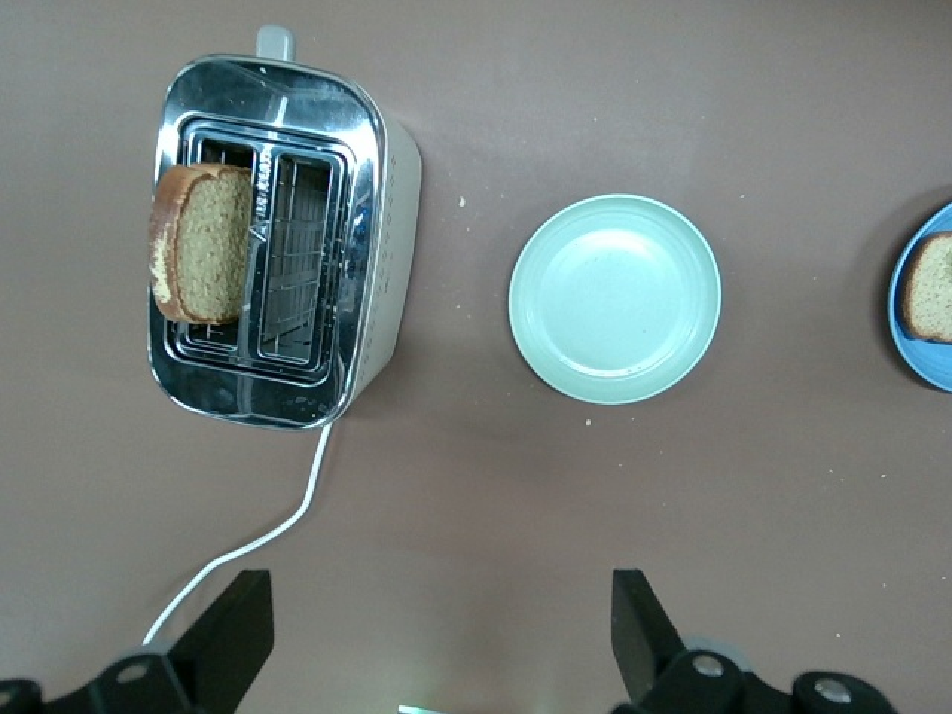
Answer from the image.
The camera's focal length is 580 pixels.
<question>Output the position of the bread slice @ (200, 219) relative to the camera: x, y, z in cm, axes x right, y down, z forward.</question>
<answer>-17.6, -9.0, 35.9</answer>
<question>Could you work out the 3D offset from the gripper's fingertips to the toaster? Three numbers please, in cm, along the camera axes: x right, y down, z forward.</question>
<answer>-8.4, -18.9, 20.8</answer>
